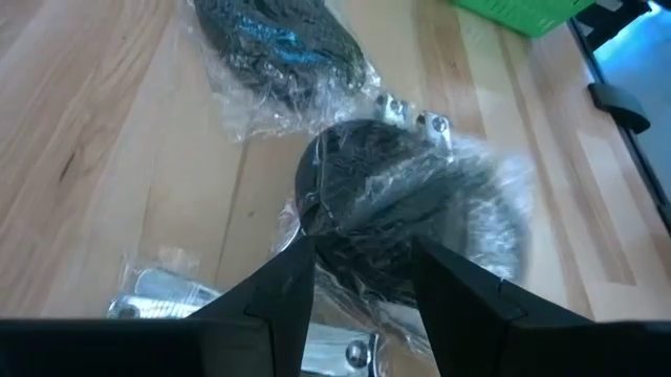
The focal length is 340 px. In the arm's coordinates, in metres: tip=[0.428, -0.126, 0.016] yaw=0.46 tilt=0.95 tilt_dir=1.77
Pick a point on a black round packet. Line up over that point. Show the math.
Black round packet: at (408, 209)
Going straight down, the gripper lands at: (366, 253)
Offset right in the picture: about 0.016 m
Offset up in the picture: about 0.018 m
Picture right, in the arm's axes = (cos(yaw), sin(yaw)) = (cos(0.46), sin(0.46)) = (0.896, 0.444)
Picture up, in the arm's axes = (-sin(yaw), cos(yaw)) = (-0.444, 0.896)
Move = offset right * picture right + offset up * picture up = 0.016 * (0.896, 0.444) + 0.018 * (-0.444, 0.896) = (0.006, 0.023) m
Target = tip + move = (0.428, -0.126) + (0.006, 0.023) = (0.434, -0.103) m
Length of the move = sqrt(0.006^2 + 0.023^2) = 0.024 m
Already lined up (within 0.02 m)? 0.024 >= 0.02, so no
